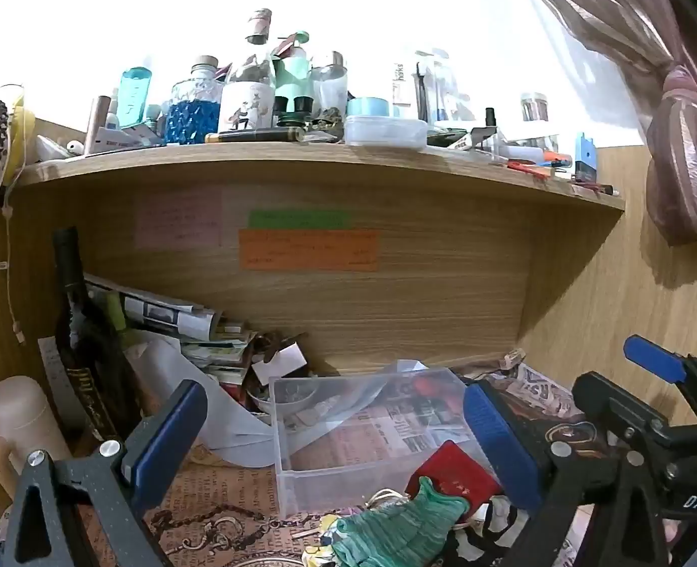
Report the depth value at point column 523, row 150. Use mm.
307
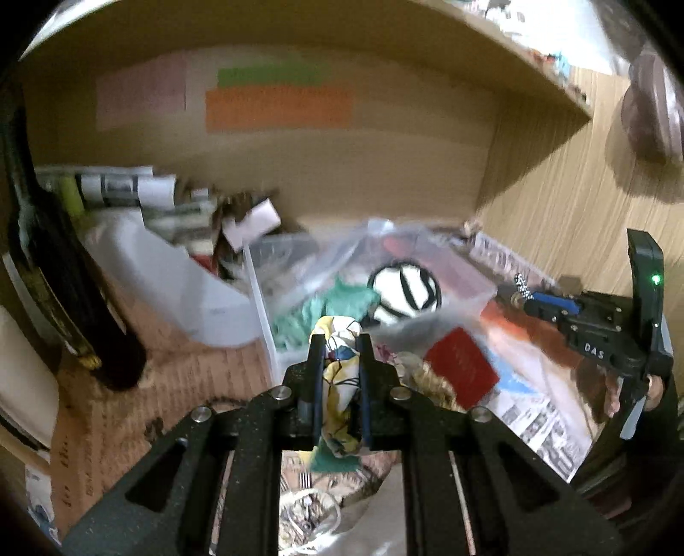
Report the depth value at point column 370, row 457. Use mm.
178
